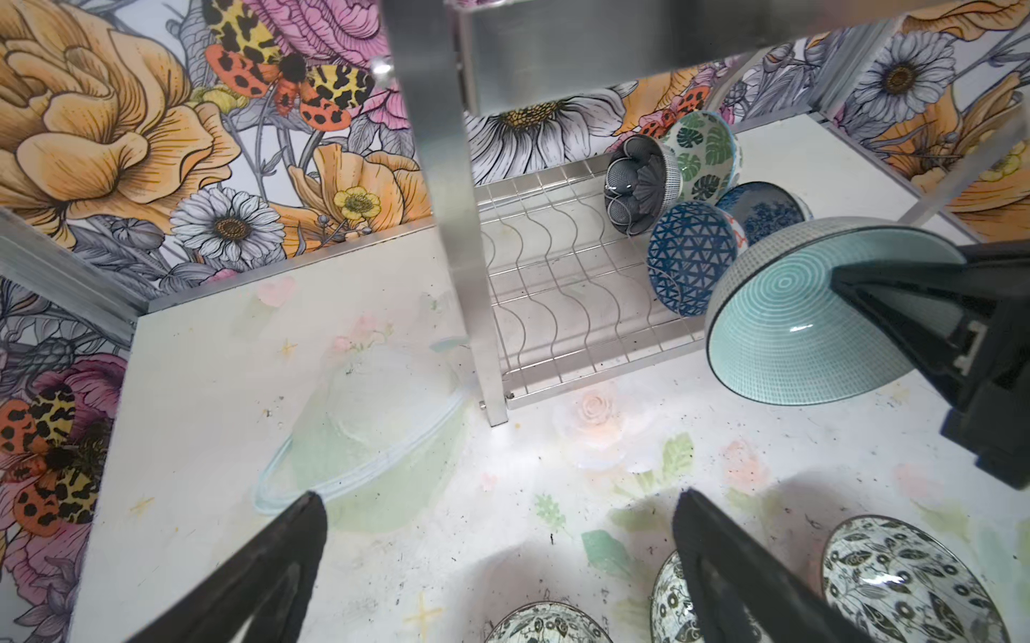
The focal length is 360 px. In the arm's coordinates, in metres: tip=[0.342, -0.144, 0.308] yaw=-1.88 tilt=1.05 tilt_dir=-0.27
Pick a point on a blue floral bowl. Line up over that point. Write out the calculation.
Blue floral bowl: pixel (692, 248)
Spot straight below the gripper: (520, 553)
Offset right in the image ≈ 0.196 m
Offset up in the image ≈ 0.256 m
Image right, in the arm's axes = (cos(yaw), sin(yaw)) = (cos(-1.88), sin(-1.88)) = (-0.304, -0.953)
Image up, in the arm's axes = (-sin(yaw), cos(yaw)) = (0.953, -0.304)
Move = offset right × image right + offset up × image up = 0.196 × (-0.304, -0.953) + 0.256 × (0.953, -0.304) = (0.184, -0.265) m
Target = tip + move = (0.342, -0.144) + (0.184, -0.265) = (0.526, -0.409) m
Distance to move = √(0.184² + (-0.265)²) = 0.323 m
Lined up before moving (within 0.02 m)? 0.323 ≥ 0.02, so no
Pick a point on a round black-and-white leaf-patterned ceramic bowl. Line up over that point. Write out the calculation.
Round black-and-white leaf-patterned ceramic bowl: pixel (899, 585)
Spot straight below the gripper: (520, 553)
Offset right in the image ≈ 0.313 m
Offset up in the image ≈ -0.024 m
Image right, in the arm's axes = (cos(yaw), sin(yaw)) = (cos(-1.88), sin(-1.88)) = (-0.304, -0.953)
Image up, in the arm's axes = (-sin(yaw), cos(yaw)) = (0.953, -0.304)
Move = offset right × image right + offset up × image up = 0.313 × (-0.304, -0.953) + (-0.024) × (0.953, -0.304) = (-0.118, -0.291) m
Target = tip + move = (0.342, -0.144) + (-0.118, -0.291) = (0.224, -0.435) m
Distance to move = √((-0.118)² + (-0.291)²) = 0.314 m
Lined up before moving (within 0.02 m)? 0.314 ≥ 0.02, so no
